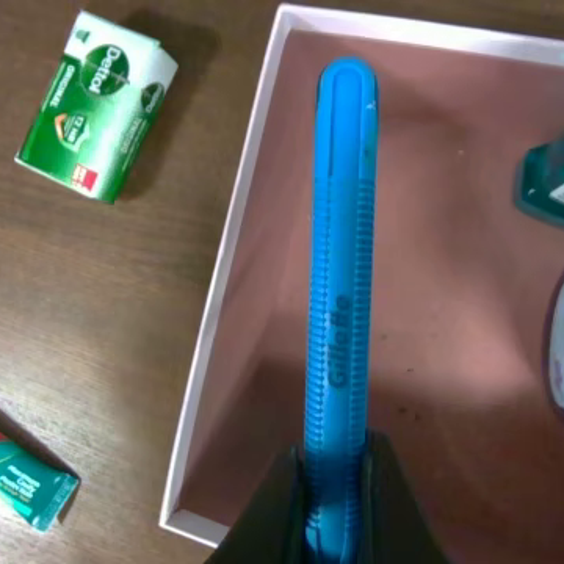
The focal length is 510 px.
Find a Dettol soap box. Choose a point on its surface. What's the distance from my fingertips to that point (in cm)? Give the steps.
Where the fingertips would meet: pixel (309, 467), depth: about 9.5 cm
Dettol soap box: pixel (107, 91), depth: about 26.0 cm
Forward = object depth - fingertip depth = 26.0 - 9.5 = 16.5 cm
Right of the fingertips: about -10.4 cm
Down from the fingertips: about -13.2 cm
Total distance = sqrt(forward^2 + right^2 + down^2) = sqrt(16.5^2 + (-10.4)^2 + (-13.2)^2) = 23.6 cm
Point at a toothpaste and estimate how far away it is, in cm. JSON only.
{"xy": [35, 486], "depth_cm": 28.1}
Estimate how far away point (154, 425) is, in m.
0.28
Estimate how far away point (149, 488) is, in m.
0.28
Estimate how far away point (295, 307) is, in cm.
26.6
